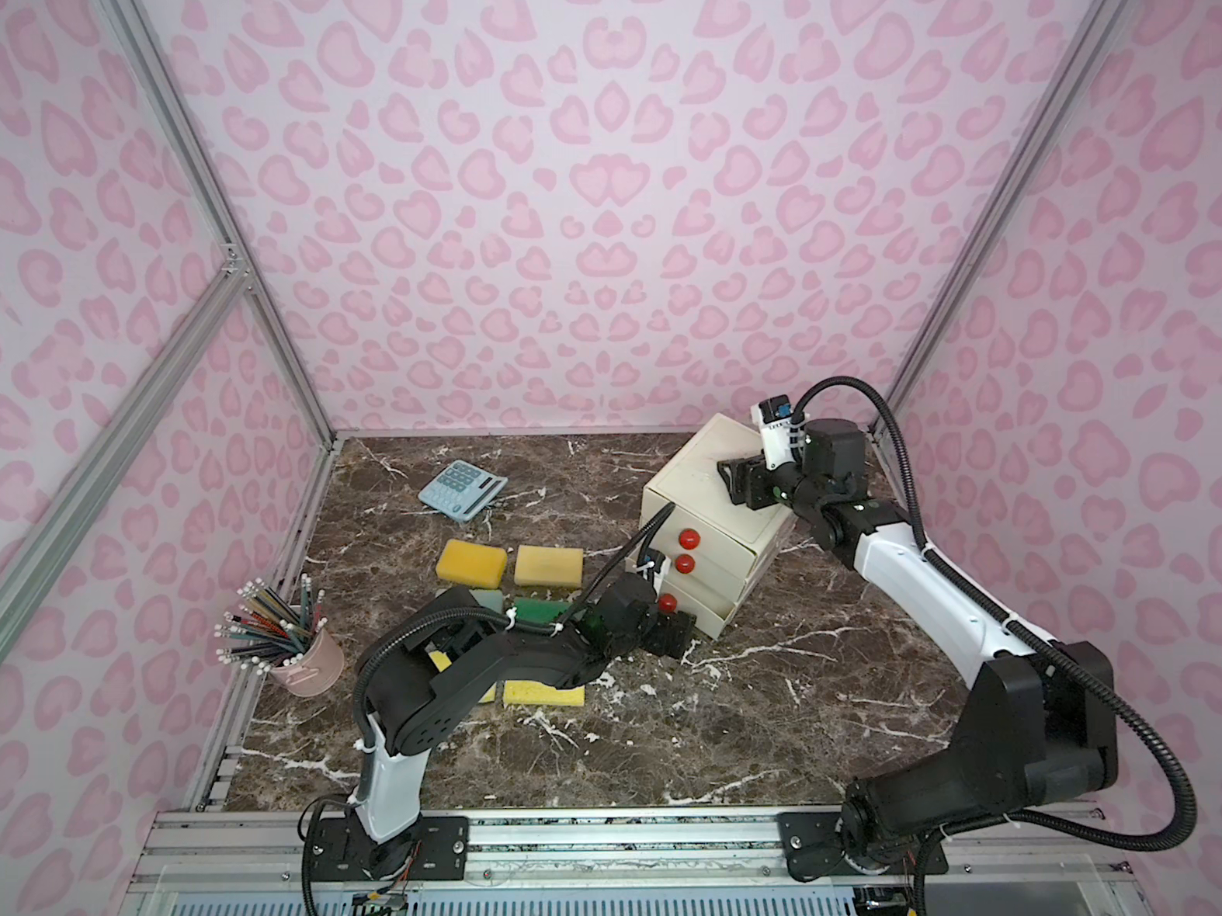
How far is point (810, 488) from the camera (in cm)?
71.0
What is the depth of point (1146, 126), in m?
0.69
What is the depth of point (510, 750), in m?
0.83
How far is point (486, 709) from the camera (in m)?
0.87
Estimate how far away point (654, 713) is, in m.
0.86
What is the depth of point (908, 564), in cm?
55.5
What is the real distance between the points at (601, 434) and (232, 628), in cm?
75.6
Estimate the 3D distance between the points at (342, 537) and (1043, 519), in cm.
114.7
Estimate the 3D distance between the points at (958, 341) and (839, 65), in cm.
52.3
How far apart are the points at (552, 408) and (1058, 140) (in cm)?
89.6
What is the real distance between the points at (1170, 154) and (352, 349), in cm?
120.7
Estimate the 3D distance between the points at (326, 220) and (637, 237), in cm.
50.2
